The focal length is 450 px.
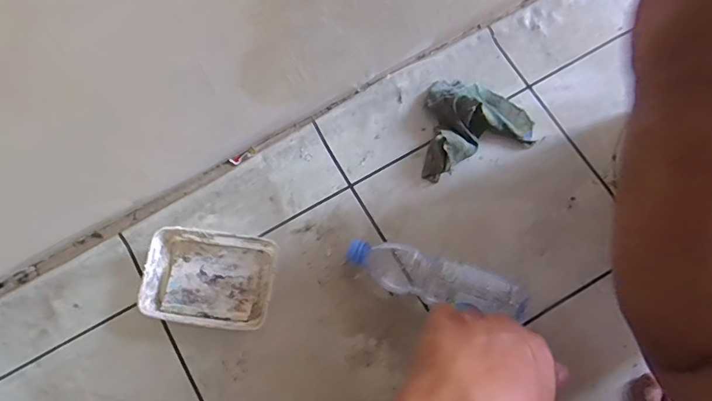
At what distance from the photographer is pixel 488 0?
2.238 feet

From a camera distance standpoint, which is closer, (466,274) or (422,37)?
(466,274)

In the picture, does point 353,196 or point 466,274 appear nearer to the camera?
point 466,274

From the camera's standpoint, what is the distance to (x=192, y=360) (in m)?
0.612

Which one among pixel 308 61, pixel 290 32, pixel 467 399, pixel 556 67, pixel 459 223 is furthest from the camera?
pixel 556 67

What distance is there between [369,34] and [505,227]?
0.321m

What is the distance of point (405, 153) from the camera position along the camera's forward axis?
2.198 ft

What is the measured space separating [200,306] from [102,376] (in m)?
0.164

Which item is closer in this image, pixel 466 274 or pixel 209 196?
pixel 466 274

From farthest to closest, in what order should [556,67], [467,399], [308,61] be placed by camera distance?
1. [556,67]
2. [308,61]
3. [467,399]

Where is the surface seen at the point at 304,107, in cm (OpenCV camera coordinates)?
(-7.5, -13.7, 66.3)

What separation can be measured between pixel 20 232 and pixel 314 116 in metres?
0.440

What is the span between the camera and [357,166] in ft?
2.208

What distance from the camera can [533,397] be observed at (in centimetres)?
24.1

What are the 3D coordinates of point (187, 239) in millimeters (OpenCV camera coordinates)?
(-241, 56, 642)

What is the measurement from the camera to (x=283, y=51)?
512mm

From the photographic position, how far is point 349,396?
59.9cm

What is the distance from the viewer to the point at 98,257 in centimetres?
64.1

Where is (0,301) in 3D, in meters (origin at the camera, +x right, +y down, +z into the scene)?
(-0.499, 0.142, 0.631)

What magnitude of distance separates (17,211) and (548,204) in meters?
0.733

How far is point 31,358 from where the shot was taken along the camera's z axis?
0.610 m

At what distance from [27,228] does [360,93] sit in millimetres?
509

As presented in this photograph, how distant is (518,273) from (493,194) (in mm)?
116
